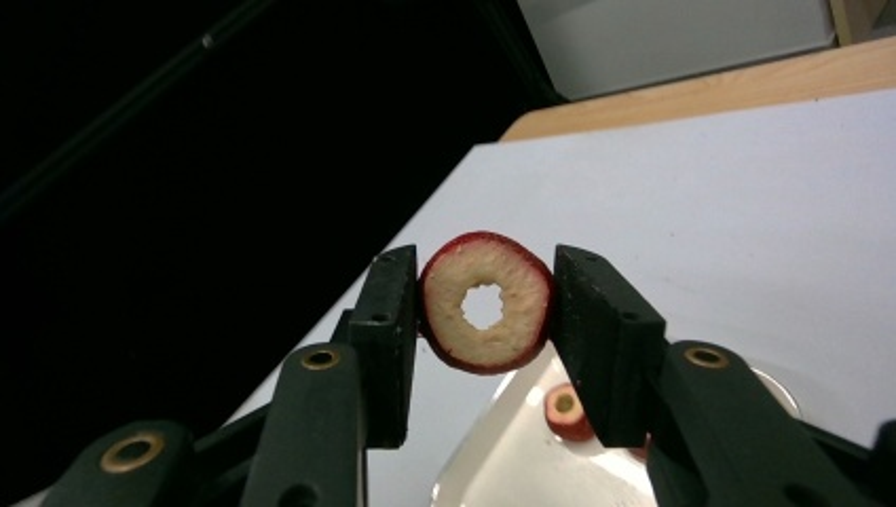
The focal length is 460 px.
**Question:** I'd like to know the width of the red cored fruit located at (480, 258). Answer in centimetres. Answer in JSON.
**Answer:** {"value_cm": 2.3}

